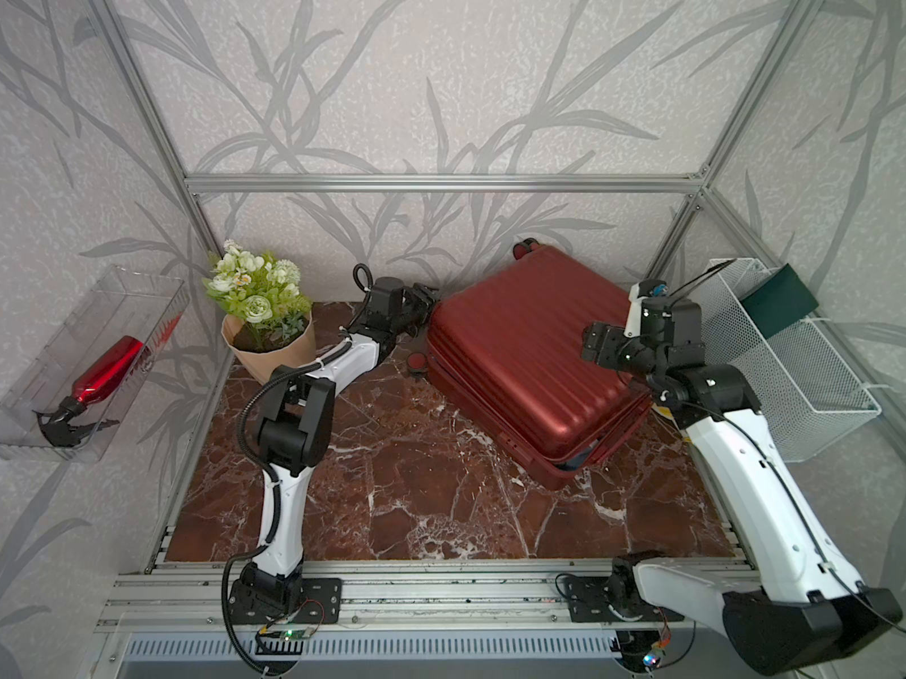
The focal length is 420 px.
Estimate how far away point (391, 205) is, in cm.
103.2
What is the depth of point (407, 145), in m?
0.911
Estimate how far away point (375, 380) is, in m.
1.068
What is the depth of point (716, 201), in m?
0.934
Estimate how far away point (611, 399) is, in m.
0.771
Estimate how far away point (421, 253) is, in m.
1.146
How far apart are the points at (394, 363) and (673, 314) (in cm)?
71.0
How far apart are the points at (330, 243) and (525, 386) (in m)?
0.646
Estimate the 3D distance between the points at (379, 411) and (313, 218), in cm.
51.2
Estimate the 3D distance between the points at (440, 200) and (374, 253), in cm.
23.3
